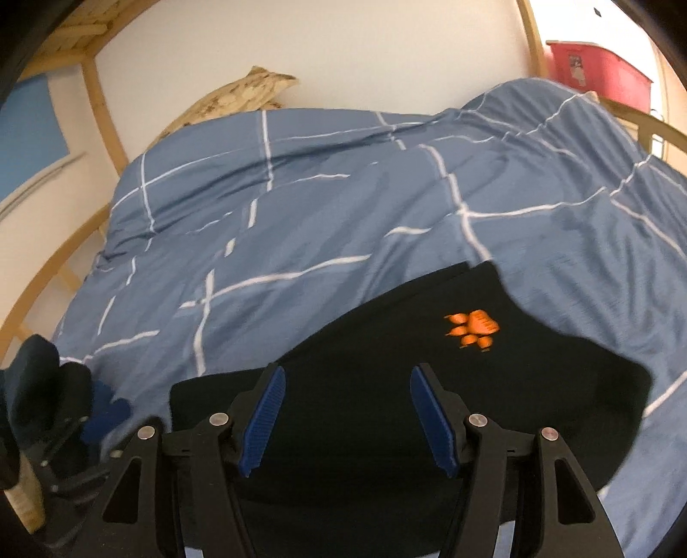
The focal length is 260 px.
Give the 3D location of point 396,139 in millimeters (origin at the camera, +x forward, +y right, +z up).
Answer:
(602, 130, 411)

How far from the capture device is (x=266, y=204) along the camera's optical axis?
1.362ft

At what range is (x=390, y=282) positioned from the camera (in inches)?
9.69

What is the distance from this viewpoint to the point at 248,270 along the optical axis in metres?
0.282

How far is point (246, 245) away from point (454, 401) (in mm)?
301

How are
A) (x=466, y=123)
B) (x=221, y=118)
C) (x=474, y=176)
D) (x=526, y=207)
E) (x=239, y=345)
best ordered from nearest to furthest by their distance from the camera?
(x=239, y=345) → (x=526, y=207) → (x=474, y=176) → (x=221, y=118) → (x=466, y=123)

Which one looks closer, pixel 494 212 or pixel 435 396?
pixel 435 396

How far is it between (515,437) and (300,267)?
259 millimetres

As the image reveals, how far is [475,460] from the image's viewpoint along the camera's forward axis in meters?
0.058

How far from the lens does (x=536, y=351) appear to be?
159mm

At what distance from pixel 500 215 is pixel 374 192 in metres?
0.167

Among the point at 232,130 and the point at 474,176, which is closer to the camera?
the point at 474,176

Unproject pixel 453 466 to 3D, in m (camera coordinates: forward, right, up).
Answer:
(0.062, 0.032, -0.050)

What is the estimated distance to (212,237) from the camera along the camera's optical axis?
1.269 feet

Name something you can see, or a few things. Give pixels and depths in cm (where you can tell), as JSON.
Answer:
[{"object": "blue checked duvet", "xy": [343, 214], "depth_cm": 31.8}, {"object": "black pants", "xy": [386, 386]}, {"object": "red box", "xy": [601, 69]}]

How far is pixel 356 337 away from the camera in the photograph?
203 mm

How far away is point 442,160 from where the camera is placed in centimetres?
36.9

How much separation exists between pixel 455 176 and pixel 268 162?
0.425 m
